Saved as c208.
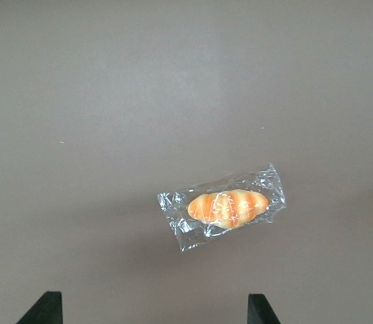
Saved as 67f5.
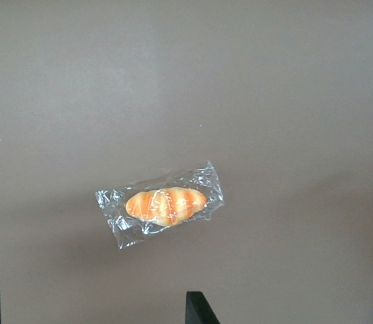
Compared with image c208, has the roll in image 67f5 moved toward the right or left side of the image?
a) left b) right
a)

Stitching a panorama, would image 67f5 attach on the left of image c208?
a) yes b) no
b)

